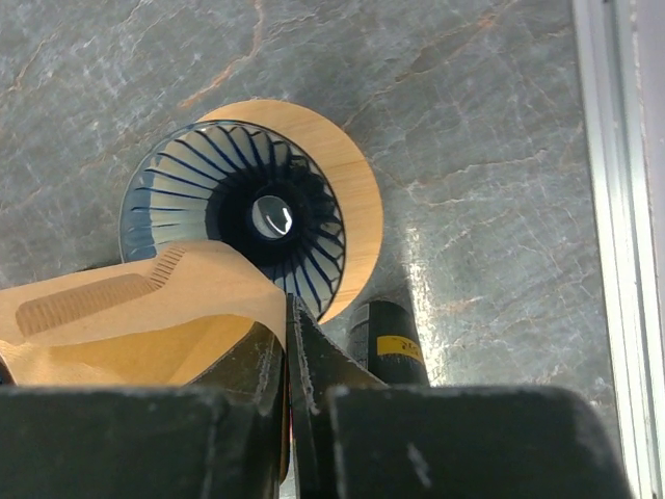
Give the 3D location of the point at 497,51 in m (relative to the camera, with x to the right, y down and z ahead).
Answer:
(0.115, -0.140, 0.327)

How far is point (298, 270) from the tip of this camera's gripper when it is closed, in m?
0.07

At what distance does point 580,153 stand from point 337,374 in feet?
1.05

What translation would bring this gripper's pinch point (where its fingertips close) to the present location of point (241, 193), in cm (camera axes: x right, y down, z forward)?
(-2.8, -4.5, 6.6)

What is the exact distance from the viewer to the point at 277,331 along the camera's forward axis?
10.9 centimetres

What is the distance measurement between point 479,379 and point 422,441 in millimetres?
376

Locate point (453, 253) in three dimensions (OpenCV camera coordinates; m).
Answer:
(0.093, 0.003, 0.359)

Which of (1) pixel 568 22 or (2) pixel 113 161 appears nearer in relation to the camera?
(1) pixel 568 22

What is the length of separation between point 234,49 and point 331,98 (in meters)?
0.09

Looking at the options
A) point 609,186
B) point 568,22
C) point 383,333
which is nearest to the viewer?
point 383,333

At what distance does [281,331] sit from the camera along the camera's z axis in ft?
0.36

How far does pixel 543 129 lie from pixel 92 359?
32.4 centimetres

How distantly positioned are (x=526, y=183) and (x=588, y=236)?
0.06 meters

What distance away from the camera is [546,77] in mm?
327

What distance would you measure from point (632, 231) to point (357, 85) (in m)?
0.23

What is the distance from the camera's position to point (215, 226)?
0.21 meters

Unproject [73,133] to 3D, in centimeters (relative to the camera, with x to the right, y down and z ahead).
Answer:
(-22.8, -10.2, 37.3)

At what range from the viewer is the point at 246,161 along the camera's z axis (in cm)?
20.0

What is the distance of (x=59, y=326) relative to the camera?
0.14 m

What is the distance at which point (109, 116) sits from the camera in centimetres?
36.6

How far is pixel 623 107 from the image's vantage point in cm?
33.9

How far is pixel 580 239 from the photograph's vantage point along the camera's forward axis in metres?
0.35

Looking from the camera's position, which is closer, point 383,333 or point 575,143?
point 383,333

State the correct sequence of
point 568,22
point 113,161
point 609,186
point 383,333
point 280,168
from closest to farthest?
point 280,168 < point 383,333 < point 568,22 < point 609,186 < point 113,161

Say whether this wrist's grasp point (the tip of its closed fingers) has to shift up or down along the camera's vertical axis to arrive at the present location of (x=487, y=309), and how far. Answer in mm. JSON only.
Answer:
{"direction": "down", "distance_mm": 29}

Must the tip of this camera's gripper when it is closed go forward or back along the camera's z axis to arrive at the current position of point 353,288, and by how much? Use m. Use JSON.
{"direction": "forward", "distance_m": 0.077}

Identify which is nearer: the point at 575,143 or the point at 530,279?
the point at 575,143
